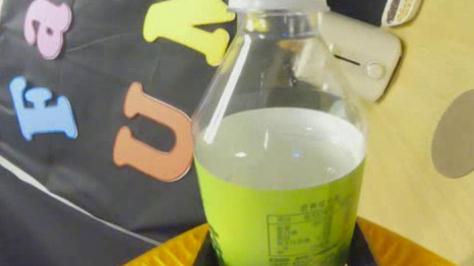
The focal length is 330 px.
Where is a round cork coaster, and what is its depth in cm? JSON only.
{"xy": [466, 126], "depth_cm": 29.9}
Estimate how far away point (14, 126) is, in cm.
95.6
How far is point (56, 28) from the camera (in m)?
0.85
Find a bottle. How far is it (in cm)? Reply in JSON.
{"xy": [277, 118], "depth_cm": 9.6}
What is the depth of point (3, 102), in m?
0.93
